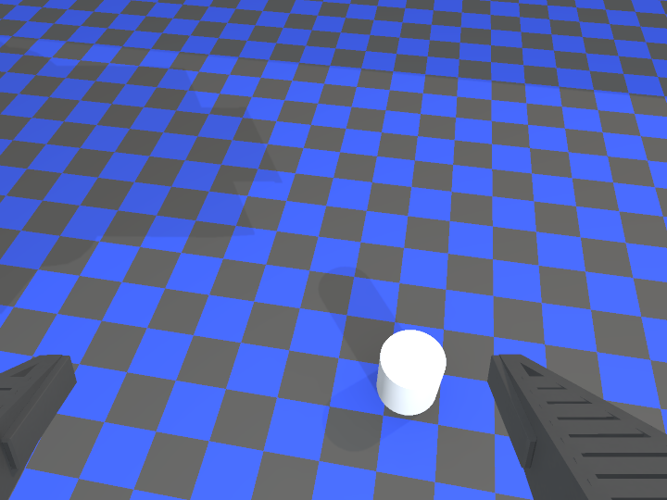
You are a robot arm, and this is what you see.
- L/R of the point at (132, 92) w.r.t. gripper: left
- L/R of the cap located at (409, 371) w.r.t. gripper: right
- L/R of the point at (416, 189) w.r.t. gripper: right
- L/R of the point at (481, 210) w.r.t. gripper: right
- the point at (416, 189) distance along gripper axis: 14.4cm
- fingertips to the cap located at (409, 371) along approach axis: 4.5cm
